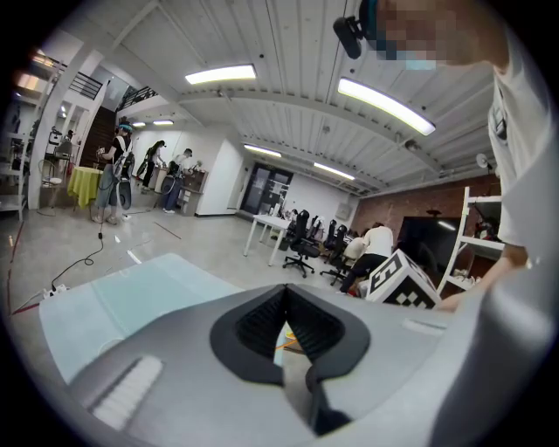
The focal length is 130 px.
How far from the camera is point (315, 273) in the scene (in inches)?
104.96

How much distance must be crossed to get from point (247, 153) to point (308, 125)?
2.846 metres

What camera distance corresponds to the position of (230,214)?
16.545 feet

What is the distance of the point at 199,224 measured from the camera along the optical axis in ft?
9.548

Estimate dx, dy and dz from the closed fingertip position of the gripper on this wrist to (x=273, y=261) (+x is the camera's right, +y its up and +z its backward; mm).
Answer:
(-155, -724, -2435)

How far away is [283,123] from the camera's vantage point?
2585mm

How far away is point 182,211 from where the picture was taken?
3.033 meters

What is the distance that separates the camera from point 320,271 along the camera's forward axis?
2.875m

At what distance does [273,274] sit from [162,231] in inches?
82.11

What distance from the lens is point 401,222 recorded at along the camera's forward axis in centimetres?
239.3

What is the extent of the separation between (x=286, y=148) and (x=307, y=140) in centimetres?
82.7

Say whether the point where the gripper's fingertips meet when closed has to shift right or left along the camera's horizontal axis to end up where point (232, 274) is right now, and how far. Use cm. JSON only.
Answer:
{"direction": "left", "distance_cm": 67.1}

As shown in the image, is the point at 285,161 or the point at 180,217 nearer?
the point at 180,217

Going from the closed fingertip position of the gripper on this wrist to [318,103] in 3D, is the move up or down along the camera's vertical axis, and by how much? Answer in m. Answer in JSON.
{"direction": "up", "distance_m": 1.945}

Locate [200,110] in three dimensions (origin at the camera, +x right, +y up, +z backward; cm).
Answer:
(-215.3, 299.3, -254.2)

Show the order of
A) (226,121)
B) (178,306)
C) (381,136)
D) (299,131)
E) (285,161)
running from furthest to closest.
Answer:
(285,161) > (226,121) > (299,131) > (381,136) > (178,306)

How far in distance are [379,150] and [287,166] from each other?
113.73 inches

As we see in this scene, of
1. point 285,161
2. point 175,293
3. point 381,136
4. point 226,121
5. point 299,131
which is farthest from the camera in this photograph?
point 285,161

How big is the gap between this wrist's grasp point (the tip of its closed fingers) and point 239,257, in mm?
2313

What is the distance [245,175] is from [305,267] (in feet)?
12.921

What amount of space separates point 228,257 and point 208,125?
3.903 meters

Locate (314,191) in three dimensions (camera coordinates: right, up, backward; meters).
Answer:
(1.131, 1.066, -4.415)

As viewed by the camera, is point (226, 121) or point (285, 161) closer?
point (226, 121)

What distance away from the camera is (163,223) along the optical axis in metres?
2.111

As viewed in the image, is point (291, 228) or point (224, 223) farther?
point (291, 228)

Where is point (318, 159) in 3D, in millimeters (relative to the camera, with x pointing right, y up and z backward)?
(1091, 1860, -3585)

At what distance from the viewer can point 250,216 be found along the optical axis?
5024mm
